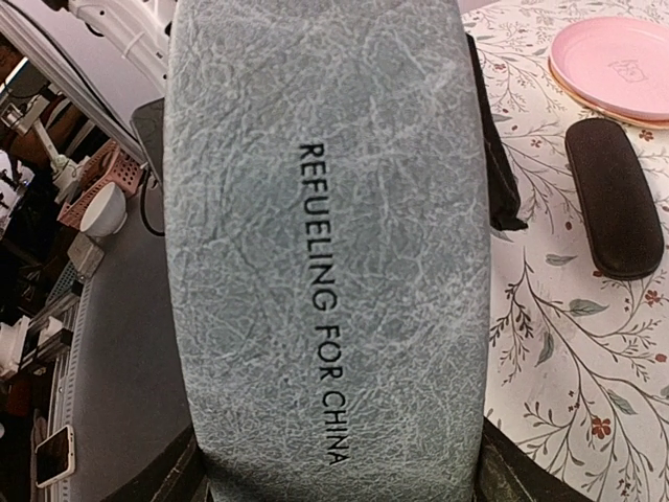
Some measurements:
How far into the scene is point [117, 64], counting from the camera in centimetres?
Looks like 51.3 centimeters.
Let me know the depth of point [82, 304]. Answer in centimetres.
57.1 centimeters, roughly.
I'm trying to figure out if point [405, 55] or point [125, 80] is closer to the camera. Which?
Pretty sure it's point [405, 55].
How far into the scene is point [595, 427], counting from the camera in centimetres?
I'd say 17.4 centimeters.
Tell me the distance from the viewpoint to point [38, 215]. Answer in centimetres.
Point [38, 215] sits about 249.6 centimeters away.
Not the pixel distance, the real one: how far is point [117, 64] from point [38, 215] in centimetres?
Around 308.1 centimeters, point to point.
What's the distance between point [595, 427] and point [413, 200] in centimetres?
I get 23.1 centimeters.
